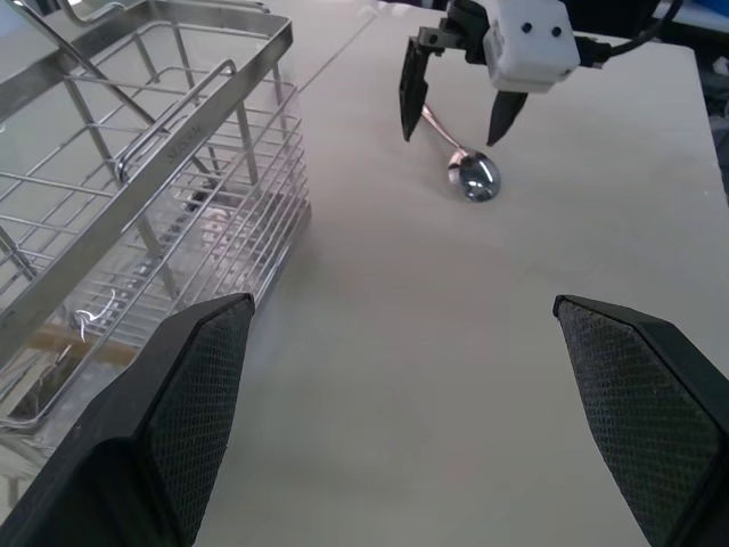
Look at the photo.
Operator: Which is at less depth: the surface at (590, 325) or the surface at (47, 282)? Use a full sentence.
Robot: Checking the surface at (590, 325) against the surface at (47, 282), the one with less depth is the surface at (590, 325).
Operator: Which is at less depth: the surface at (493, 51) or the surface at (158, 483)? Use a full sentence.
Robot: Checking the surface at (493, 51) against the surface at (158, 483), the one with less depth is the surface at (158, 483).
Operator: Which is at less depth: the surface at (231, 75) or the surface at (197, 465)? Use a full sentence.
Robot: Checking the surface at (231, 75) against the surface at (197, 465), the one with less depth is the surface at (197, 465).
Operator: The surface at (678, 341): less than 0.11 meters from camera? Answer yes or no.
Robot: yes
